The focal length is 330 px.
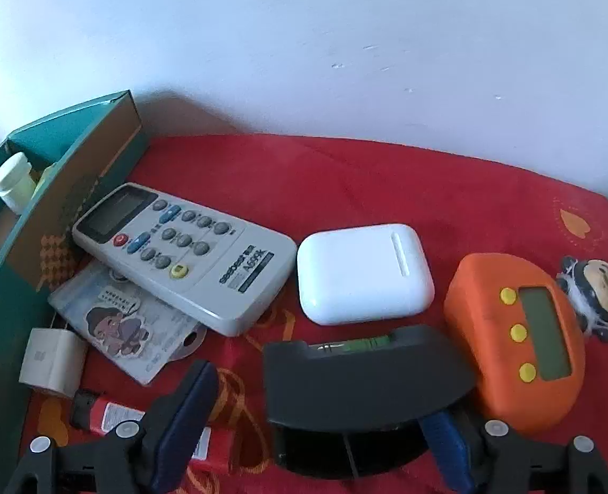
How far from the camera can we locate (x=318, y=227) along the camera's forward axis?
0.169 metres

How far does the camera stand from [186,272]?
0.455 ft

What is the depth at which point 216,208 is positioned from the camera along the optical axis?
18.4cm

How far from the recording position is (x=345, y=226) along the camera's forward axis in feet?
0.554

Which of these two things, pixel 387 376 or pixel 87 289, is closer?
pixel 387 376

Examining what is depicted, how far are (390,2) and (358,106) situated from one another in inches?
3.16

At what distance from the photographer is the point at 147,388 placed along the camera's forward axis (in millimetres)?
117

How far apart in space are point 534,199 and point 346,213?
0.424ft

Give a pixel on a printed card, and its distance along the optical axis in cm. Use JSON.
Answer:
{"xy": [121, 325], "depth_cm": 13.1}

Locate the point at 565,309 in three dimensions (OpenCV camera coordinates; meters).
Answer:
(0.095, 0.020, 0.090)

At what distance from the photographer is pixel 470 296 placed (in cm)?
10.1

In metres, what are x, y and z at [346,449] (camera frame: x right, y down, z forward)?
(0.014, 0.067, 0.094)

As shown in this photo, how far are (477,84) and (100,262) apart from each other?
10.23 inches

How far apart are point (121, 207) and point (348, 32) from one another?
6.96 inches

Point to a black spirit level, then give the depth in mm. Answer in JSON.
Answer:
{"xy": [361, 382], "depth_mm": 85}

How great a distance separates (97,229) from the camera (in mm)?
159

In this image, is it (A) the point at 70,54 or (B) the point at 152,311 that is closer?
(B) the point at 152,311

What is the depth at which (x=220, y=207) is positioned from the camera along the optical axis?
183 mm

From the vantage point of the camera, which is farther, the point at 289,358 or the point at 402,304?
the point at 402,304
